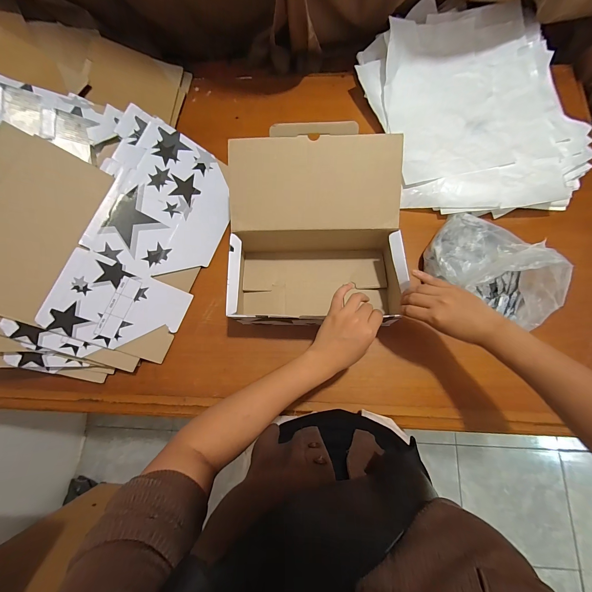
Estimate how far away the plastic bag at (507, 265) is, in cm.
45.4
